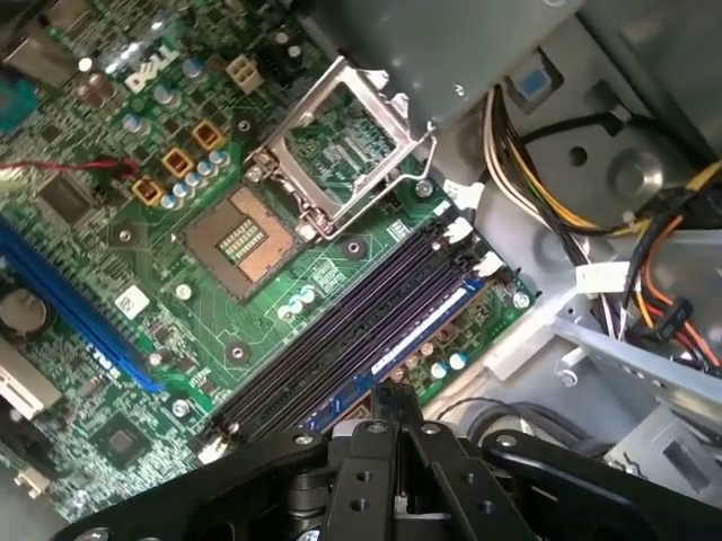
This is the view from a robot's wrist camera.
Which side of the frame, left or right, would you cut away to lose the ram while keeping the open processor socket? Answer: right
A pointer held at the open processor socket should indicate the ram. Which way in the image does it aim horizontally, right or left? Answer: right
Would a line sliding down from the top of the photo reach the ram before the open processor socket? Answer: no
